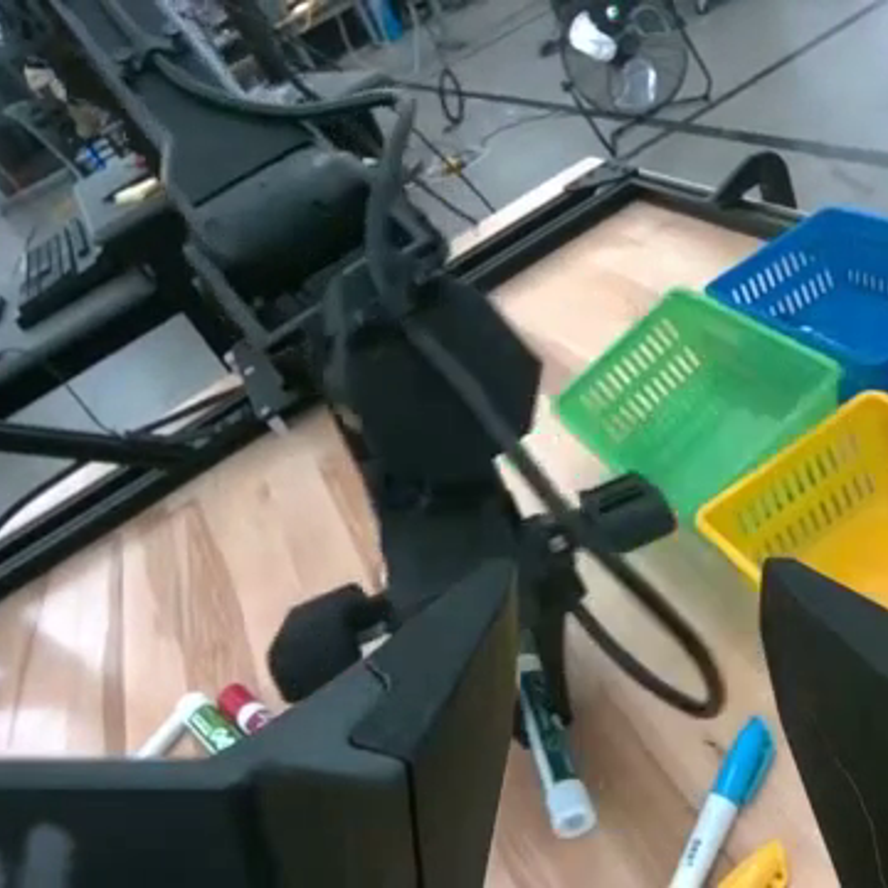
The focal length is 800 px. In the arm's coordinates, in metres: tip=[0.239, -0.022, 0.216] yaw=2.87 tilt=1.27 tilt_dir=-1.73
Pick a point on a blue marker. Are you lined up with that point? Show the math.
Blue marker: at (748, 760)
Spot straight below the gripper: below the picture
Error right in the picture ≈ -0.011 m
Error up in the picture ≈ 0.101 m
Picture right, in the arm's axes = (cos(yaw), sin(yaw)) = (cos(2.87), sin(2.87)) = (-0.963, 0.268)
Picture up, in the arm's axes = (-sin(yaw), cos(yaw)) = (-0.268, -0.963)
Move = error right · picture right + error up · picture up = -0.011 · (-0.963, 0.268) + 0.101 · (-0.268, -0.963) = (-0.016, -0.100) m
Target = tip + move = (0.239, -0.022) + (-0.016, -0.100) = (0.223, -0.122) m
Distance to move = √((-0.016)² + (-0.100)²) = 0.101 m
Lined up (within 0.02 m)? 0.101 ≥ 0.02, so no
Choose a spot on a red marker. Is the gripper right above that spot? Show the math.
Red marker: at (240, 704)
Spot straight below the gripper: below the picture
Error right in the picture ≈ -0.288 m
Error up in the picture ≈ 0.189 m
Picture right, in the arm's axes = (cos(yaw), sin(yaw)) = (cos(2.87), sin(2.87)) = (-0.963, 0.268)
Picture up, in the arm's axes = (-sin(yaw), cos(yaw)) = (-0.268, -0.963)
Move = error right · picture right + error up · picture up = -0.288 · (-0.963, 0.268) + 0.189 · (-0.268, -0.963) = (0.227, -0.259) m
Target = tip + move = (0.239, -0.022) + (0.227, -0.259) = (0.466, -0.281) m
Distance to move = √(0.227² + (-0.259)²) = 0.344 m
Lined up (within 0.02 m)? 0.344 ≥ 0.02, so no
